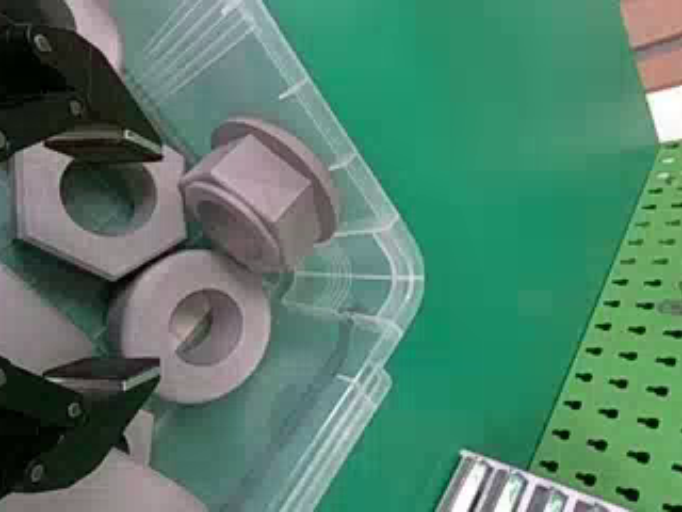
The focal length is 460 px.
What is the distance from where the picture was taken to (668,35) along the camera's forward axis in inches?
61.11

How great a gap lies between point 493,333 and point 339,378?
0.370 m

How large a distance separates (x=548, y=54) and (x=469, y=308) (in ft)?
1.385

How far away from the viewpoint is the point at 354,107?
0.459 m

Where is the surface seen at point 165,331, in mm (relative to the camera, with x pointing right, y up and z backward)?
(-106, -46, -280)

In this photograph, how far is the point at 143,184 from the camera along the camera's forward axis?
0.291 meters

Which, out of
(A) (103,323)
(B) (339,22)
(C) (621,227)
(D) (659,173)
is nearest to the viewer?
(A) (103,323)

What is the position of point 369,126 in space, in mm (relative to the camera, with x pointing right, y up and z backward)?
(30, 132, -470)

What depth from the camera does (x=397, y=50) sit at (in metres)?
0.496

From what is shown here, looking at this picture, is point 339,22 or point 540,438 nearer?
point 339,22

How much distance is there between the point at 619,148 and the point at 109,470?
3.076 ft

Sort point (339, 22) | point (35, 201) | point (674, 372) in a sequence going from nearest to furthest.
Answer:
point (35, 201), point (339, 22), point (674, 372)

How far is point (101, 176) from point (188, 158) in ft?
0.200

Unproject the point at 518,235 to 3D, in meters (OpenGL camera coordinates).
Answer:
(0.247, 0.028, -0.628)

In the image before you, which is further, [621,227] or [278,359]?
[621,227]

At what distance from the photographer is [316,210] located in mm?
279

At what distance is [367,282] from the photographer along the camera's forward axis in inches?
12.60

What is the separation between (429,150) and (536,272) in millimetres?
264

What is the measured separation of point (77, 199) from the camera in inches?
11.83

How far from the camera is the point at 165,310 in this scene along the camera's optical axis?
0.280 meters

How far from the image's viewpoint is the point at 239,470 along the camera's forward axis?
10.66 inches

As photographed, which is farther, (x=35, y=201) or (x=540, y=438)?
(x=540, y=438)

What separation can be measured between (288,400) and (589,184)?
68.2cm
